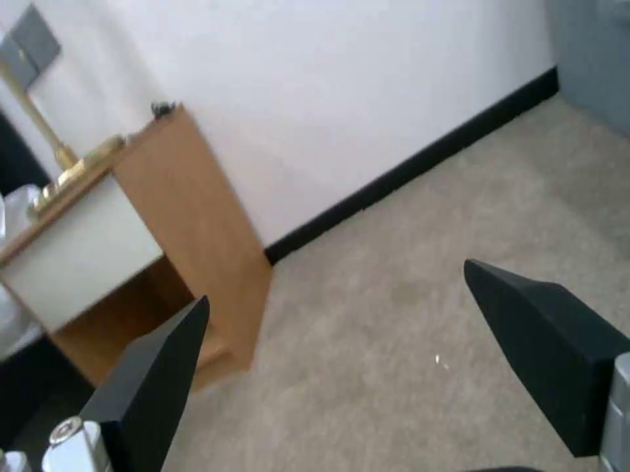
The spot at column 348, row 82 sits 31 inches from the camera.
The difference in camera distance, the spot at column 99, row 312 minus the spot at column 244, row 426, is 9 inches.
The depth of the spot at column 64, row 367 is 33 inches.
The camera sees the spot at column 524, row 434 at a depth of 14 inches.
The camera sees the spot at column 36, row 269 at a depth of 26 inches.
The camera's distance to the spot at column 542, row 76 comes out to 29 inches.
Measured in 3D, the distance from the spot at column 244, row 426 to the spot at column 64, row 367 is 22 inches.
